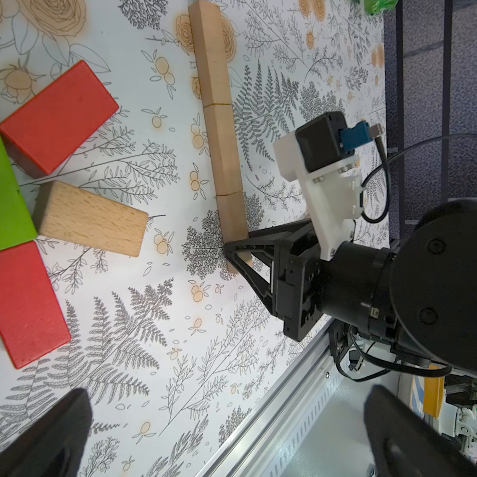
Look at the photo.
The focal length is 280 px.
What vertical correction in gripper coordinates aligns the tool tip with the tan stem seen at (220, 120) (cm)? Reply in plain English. The up/down move of the end effector in its own frame that lines it up with the tan stem seen at (220, 120) is 6.3 centimetres up.
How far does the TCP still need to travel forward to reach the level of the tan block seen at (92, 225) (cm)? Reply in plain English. In the pointing direction, the distance still to close between the jaws and the tan block seen at (92, 225) is 9.0 centimetres.
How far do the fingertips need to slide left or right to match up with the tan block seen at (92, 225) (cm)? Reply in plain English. The TCP must translate sideways to align with the tan block seen at (92, 225), by 7.7 centimetres left.
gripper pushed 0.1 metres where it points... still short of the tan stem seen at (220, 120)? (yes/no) yes
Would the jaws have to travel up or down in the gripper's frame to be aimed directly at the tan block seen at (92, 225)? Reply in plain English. For pointing at the tan block seen at (92, 225), the required vertical shift in the gripper frame is up.
